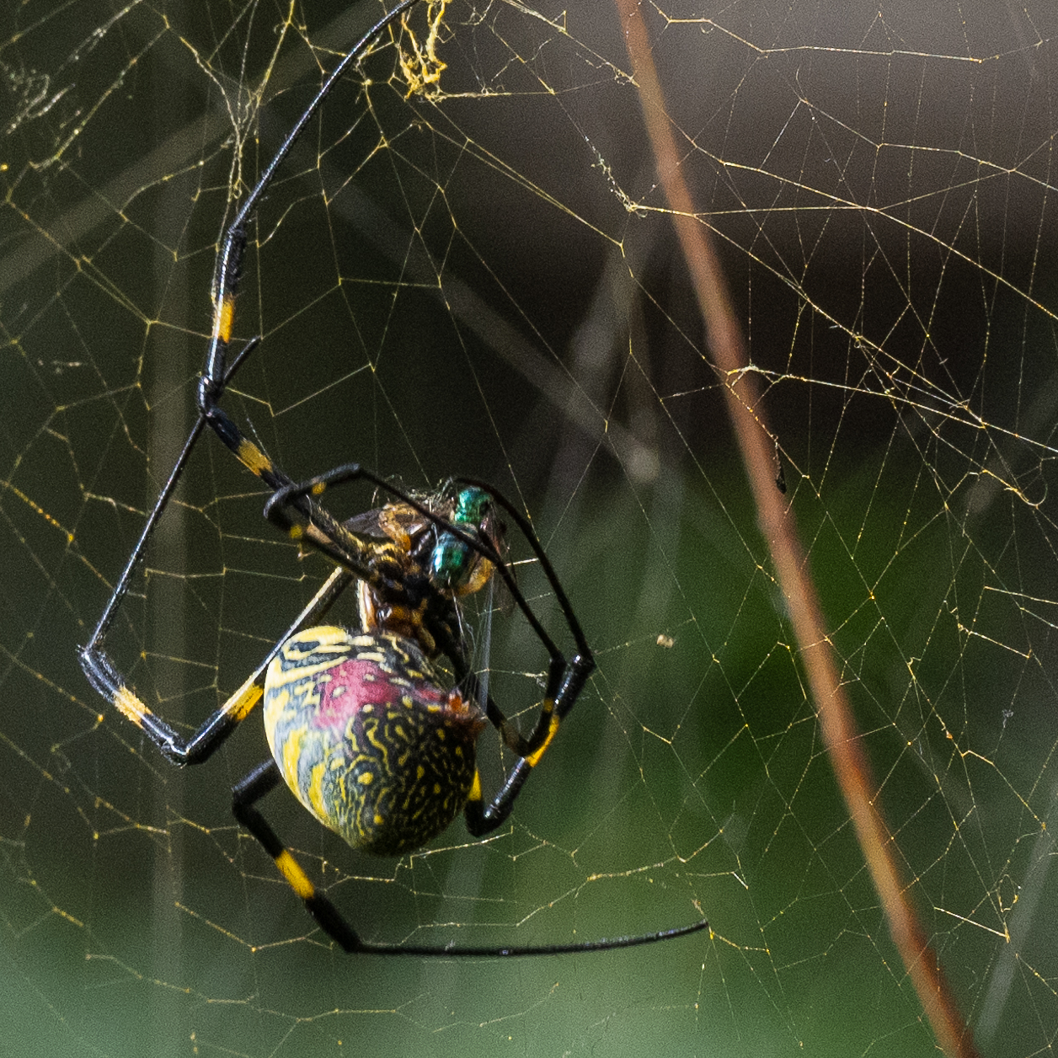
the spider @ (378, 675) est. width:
4.0 centimetres
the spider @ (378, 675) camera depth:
17.0 centimetres
